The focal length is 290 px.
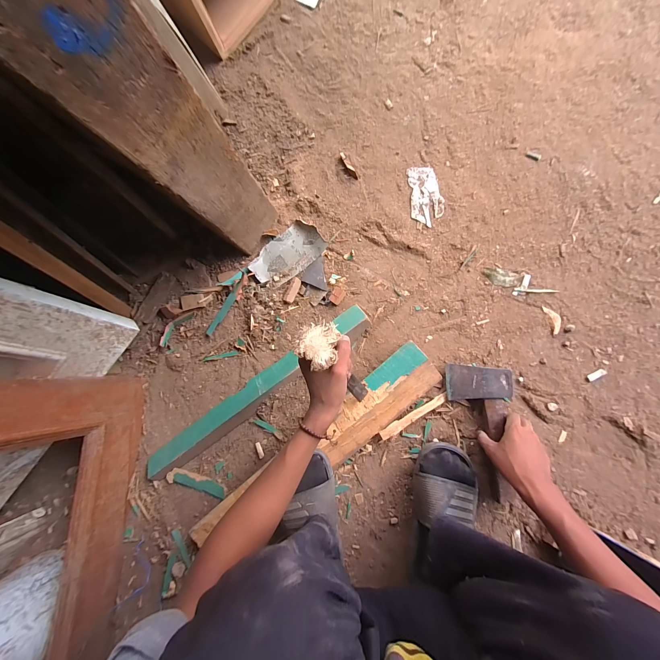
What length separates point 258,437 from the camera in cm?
60.5

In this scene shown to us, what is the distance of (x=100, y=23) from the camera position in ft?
0.763

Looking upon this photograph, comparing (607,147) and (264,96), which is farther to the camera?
(264,96)

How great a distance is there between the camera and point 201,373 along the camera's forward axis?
2.103ft

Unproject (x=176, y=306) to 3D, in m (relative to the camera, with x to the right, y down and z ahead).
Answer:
(-0.343, -0.053, 0.638)

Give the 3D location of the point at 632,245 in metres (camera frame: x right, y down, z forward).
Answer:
(0.568, -0.159, 0.537)

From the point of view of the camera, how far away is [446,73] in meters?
0.614

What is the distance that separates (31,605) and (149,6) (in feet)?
3.344

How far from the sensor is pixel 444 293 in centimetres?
58.1

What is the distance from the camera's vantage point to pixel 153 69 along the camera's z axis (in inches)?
11.08

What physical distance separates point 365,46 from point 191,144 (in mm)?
548

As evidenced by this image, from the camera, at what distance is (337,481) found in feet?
1.864

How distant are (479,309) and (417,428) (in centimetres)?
26.5

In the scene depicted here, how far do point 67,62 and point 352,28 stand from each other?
67.8 cm

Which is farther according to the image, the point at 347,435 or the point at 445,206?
the point at 445,206

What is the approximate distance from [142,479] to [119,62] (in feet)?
2.320

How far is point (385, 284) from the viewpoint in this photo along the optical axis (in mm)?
595

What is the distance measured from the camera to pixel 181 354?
64.9 centimetres

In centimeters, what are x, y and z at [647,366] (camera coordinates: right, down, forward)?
(57.3, 6.6, 51.7)

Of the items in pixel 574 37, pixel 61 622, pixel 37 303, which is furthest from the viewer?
pixel 574 37

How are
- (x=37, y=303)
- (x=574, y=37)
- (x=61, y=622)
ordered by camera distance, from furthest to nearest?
(x=574, y=37) → (x=61, y=622) → (x=37, y=303)

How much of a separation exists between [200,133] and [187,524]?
0.714m
